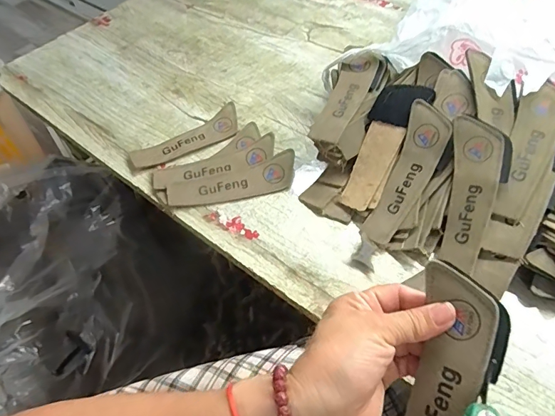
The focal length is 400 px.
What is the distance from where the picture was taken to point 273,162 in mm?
488

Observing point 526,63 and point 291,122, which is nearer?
point 526,63

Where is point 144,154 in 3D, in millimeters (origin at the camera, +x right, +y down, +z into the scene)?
(-173, -70, 526)

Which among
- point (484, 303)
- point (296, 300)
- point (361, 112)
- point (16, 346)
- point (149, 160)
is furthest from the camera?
point (16, 346)

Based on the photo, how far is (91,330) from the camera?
0.738 m

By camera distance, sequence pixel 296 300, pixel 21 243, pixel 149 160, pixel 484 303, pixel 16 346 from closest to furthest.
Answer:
pixel 484 303
pixel 296 300
pixel 149 160
pixel 16 346
pixel 21 243

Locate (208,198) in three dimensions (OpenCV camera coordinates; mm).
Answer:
(-81, -11, 475)

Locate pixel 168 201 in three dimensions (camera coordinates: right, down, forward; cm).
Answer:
(-12.7, -0.7, 47.0)

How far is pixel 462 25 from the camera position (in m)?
0.451

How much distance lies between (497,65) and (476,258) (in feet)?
0.678

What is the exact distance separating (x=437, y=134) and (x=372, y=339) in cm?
26.1

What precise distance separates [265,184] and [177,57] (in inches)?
12.86

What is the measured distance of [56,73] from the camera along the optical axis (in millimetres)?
639

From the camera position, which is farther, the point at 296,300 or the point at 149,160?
the point at 149,160

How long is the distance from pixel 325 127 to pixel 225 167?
0.132 meters

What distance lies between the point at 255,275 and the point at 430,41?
341mm

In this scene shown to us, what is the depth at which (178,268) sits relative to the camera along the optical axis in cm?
83.6

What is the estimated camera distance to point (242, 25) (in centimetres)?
71.6

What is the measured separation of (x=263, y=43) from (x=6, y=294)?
623 mm

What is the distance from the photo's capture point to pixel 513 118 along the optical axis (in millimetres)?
409

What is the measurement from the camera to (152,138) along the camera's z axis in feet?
1.795

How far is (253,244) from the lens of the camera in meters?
0.437

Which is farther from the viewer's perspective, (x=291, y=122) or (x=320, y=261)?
(x=291, y=122)
